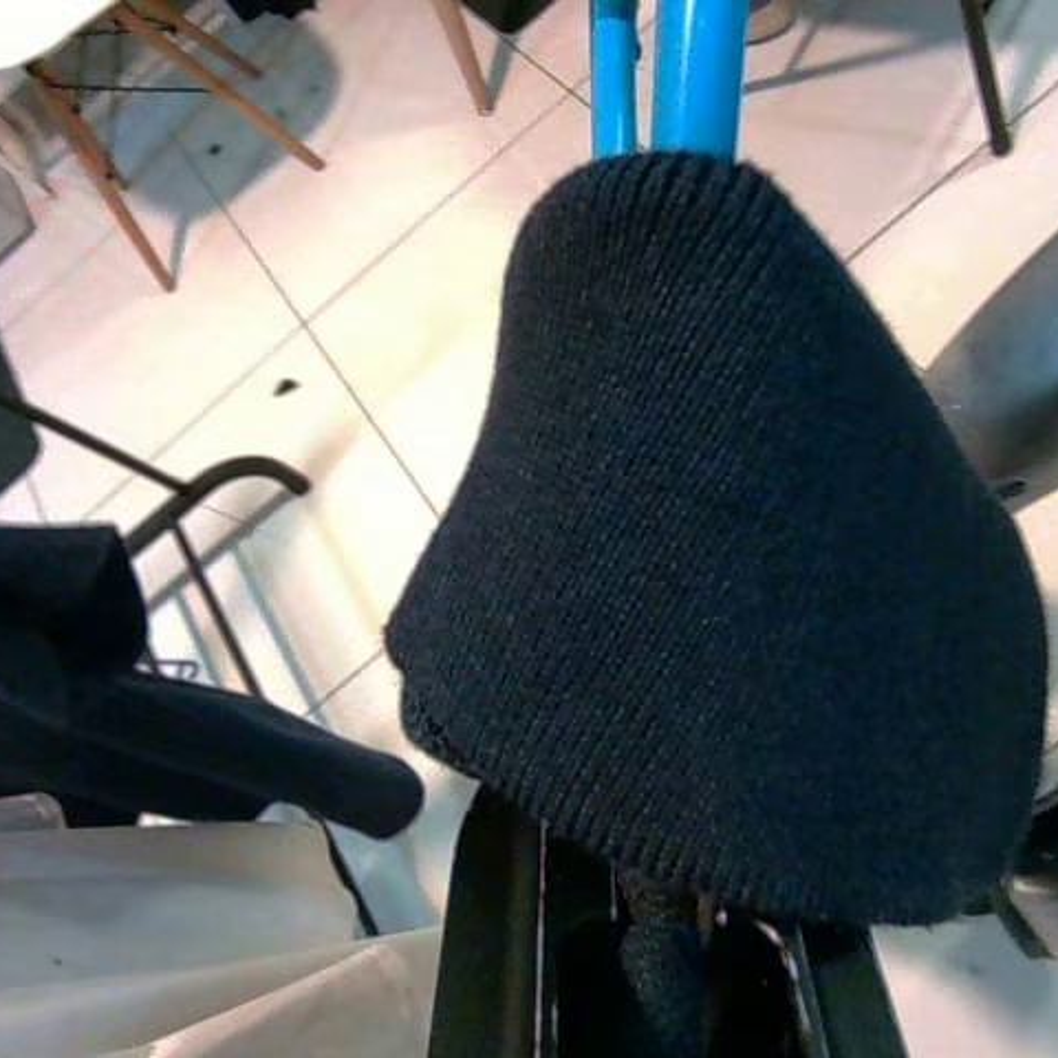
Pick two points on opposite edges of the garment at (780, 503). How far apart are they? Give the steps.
Real span ≈ 4.9 cm
Endpoints: (653, 884), (855, 283)
Span in pixels = √((855 − 653)² + (884 − 283)²) = 634 px
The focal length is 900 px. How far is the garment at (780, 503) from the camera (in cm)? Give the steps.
Distance = focal length × real span ÷ span in pixels = 900 × 4.9 ÷ 634 = 7.0 cm
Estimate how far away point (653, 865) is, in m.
0.06
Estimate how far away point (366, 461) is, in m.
1.24
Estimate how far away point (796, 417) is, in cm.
6.5
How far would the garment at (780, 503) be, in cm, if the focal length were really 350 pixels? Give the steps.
Distance = focal length × real span ÷ span in pixels = 350 × 4.9 ÷ 634 = 2.7 cm
